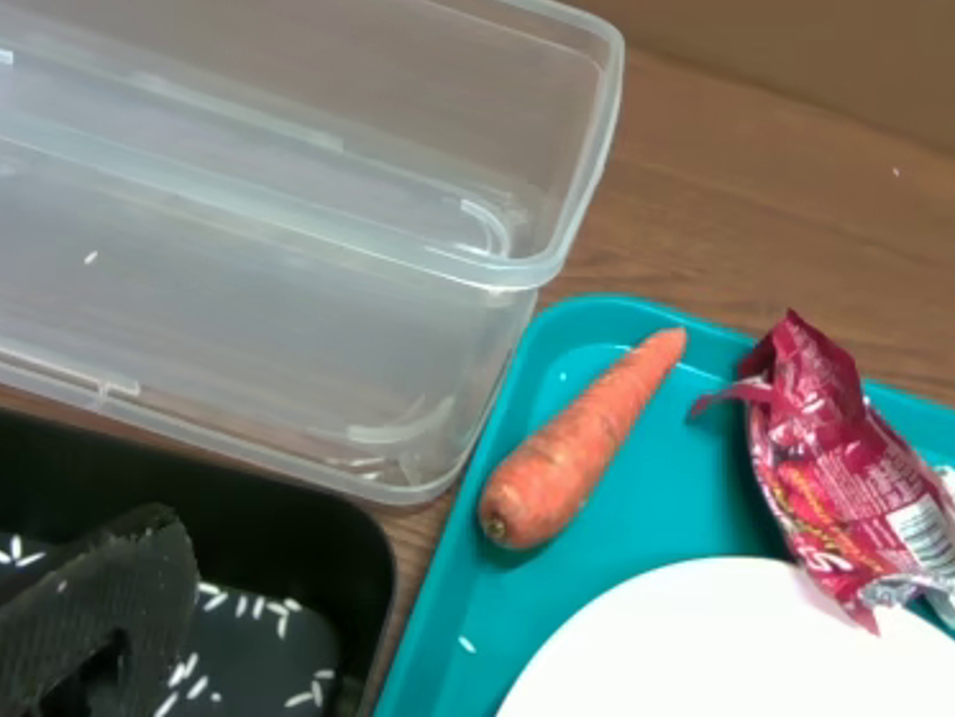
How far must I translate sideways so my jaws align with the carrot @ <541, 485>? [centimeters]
1.4 cm to the left.
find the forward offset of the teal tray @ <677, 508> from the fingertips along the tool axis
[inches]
6.2 in.
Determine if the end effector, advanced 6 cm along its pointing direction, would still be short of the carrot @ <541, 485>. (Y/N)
Y.
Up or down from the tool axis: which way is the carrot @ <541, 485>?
Down.
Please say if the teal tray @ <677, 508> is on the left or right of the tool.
Right.
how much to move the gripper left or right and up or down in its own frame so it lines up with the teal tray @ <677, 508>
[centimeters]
3.2 cm to the right, 13.8 cm down.
